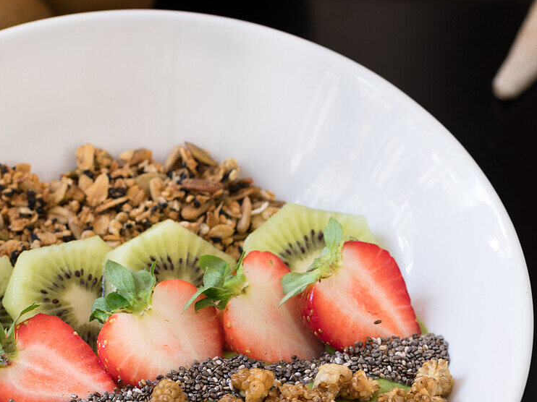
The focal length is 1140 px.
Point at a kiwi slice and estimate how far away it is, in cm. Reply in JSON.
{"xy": [302, 234], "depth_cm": 38.1}
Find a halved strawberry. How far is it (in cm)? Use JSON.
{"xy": [32, 366], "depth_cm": 32.9}
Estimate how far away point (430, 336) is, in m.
0.342
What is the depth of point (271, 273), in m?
0.352
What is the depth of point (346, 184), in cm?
38.4
